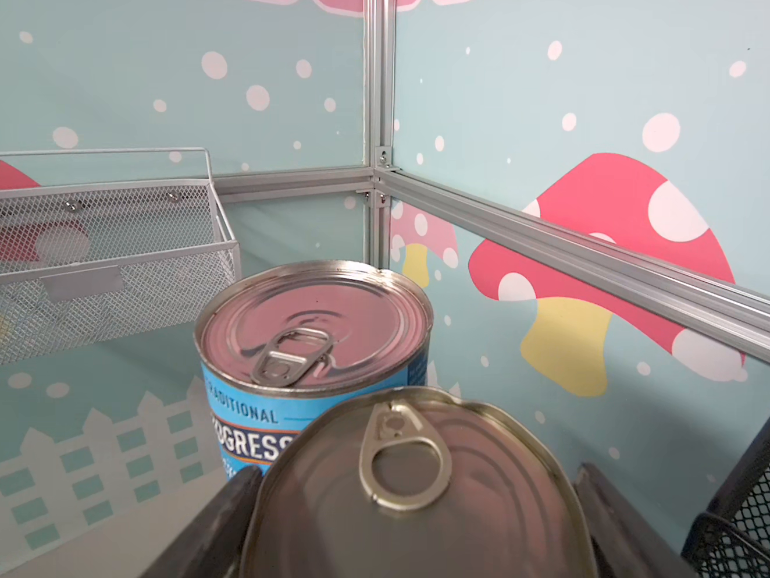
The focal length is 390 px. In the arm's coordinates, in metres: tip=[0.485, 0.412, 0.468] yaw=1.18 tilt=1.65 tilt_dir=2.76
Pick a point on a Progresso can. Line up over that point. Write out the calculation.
Progresso can: at (313, 333)
Where the gripper would land: (413, 493)
Error right in the image ≈ -0.037 m
Error up in the image ≈ 0.052 m
Image right, in the arm's axes = (cos(yaw), sin(yaw)) = (cos(1.18), sin(1.18)) = (0.381, 0.925)
Image up, in the arm's axes = (-sin(yaw), cos(yaw)) = (-0.925, 0.381)
Move = error right × image right + error up × image up = -0.037 × (0.381, 0.925) + 0.052 × (-0.925, 0.381) = (-0.062, -0.014) m
Target = tip + move = (0.485, 0.412) + (-0.062, -0.014) = (0.423, 0.398) m
Length of the move = √((-0.062)² + (-0.014)²) = 0.064 m
Lined up already (within 0.02 m)? 0.064 ≥ 0.02, so no
